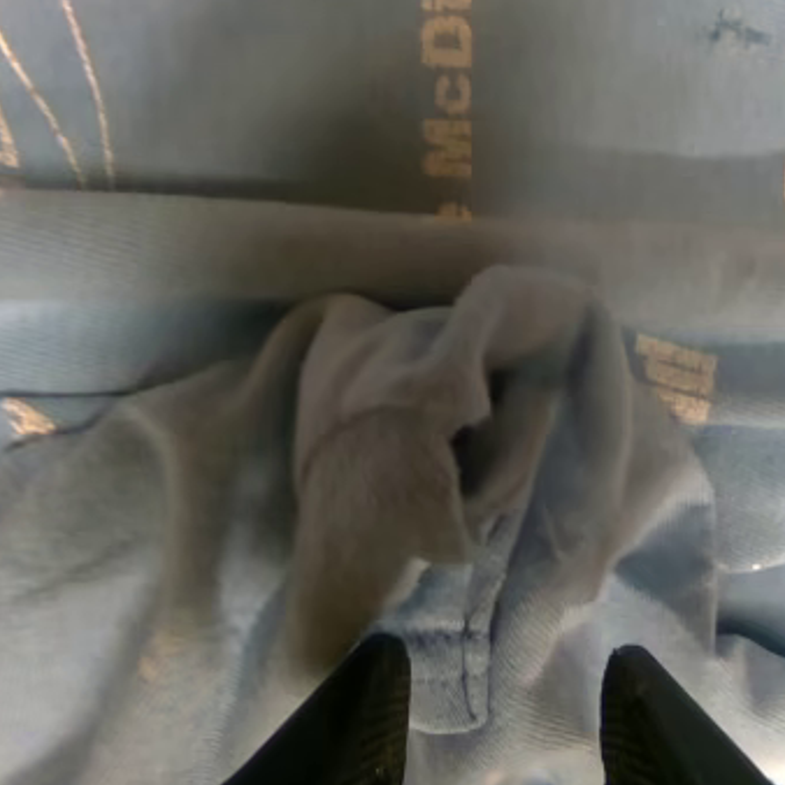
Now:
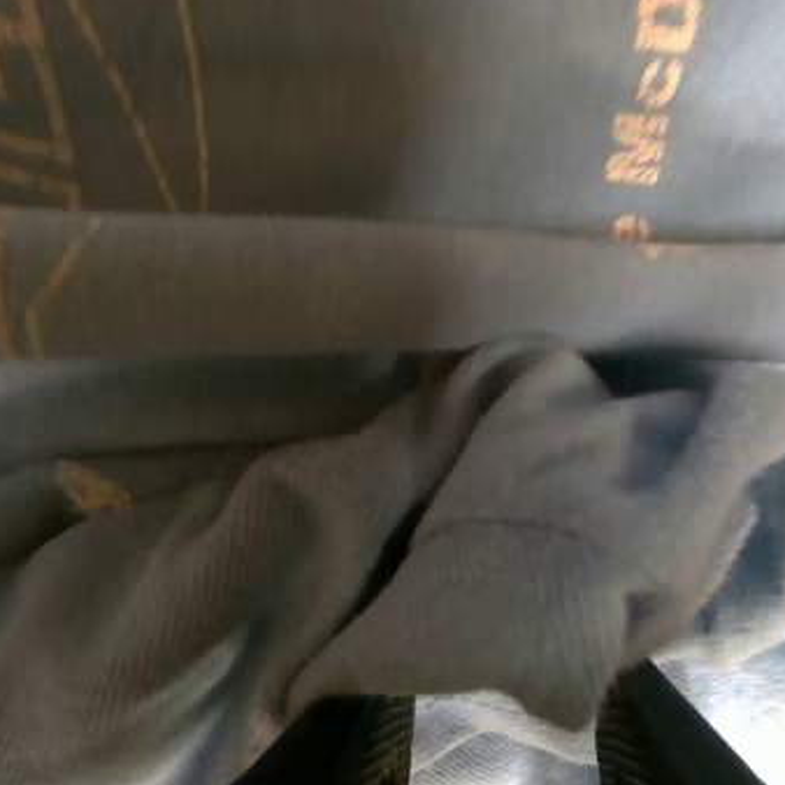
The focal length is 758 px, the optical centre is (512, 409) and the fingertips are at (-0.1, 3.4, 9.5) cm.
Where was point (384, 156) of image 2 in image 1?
[241, 158]
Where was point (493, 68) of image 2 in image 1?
[314, 87]
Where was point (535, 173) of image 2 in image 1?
[363, 168]
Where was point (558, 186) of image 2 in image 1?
[385, 180]
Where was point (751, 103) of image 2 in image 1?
[541, 109]
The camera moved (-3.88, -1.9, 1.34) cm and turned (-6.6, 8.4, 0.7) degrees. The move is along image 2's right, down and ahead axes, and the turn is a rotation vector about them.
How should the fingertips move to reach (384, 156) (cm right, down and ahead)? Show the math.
Same point in image 1: (241, 158)
Lens distortion: small
With the camera's turn undone = (241, 158) rotated by (6.6, -8.4, -0.7) degrees = (86, 39)
Disparity in x = 86 - 384 = -298 px
Pixels from centre = 86 - 512 = -426 px
Depth = (focal length × move right - pixels from centre × move ahead) / disparity = (758 × (-3.88) - (-426) × 1.34) / (-298) = (-2941.04 - (-570.84)) / (-298) = -2370.2 / (-298) = 8.0 cm
Right of the camera = (x - centre x) × depth / focal length = (384 - 512) × 8.0 / 758 = -1.4 cm
Down from the camera = (y - centre y) × depth / focal length = (156 - 409) × 8.0 / 758 = -2.7 cm
Offset = (right, down, depth) - fingertips = (-1.4, -2.7, 8.0) - (-0.1, 3.4, 9.5) = (-1.3, -6.1, -1.5) cm
Is that point where the fingertips would close? no
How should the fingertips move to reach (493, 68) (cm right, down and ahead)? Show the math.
Same point in image 1: (314, 87)
Lens distortion: small
With the camera's turn undone = (314, 87) rotated by (6.6, -8.4, -0.7) degrees = (168, -40)
Disparity in x = 168 - 493 = -325 px
Pixels from centre = 168 - 512 = -344 px
Depth = (focal length × move right - pixels from centre × move ahead) / disparity = (758 × (-3.88) - (-344) × 1.34) / (-325) = (-2941.04 - (-460.96)) / (-325) = -2480.08 / (-325) = 7.6 cm
Right of the camera = (x - centre x) × depth / focal length = (493 - 512) × 7.6 / 758 = -0.2 cm
Down from the camera = (y - centre y) × depth / focal length = (68 - 409) × 7.6 / 758 = -3.4 cm
Offset = (right, down, depth) - fingertips = (-0.2, -3.4, 7.6) - (-0.1, 3.4, 9.5) = (-0.1, -6.8, -1.9) cm
Is that point where the fingertips would close? no
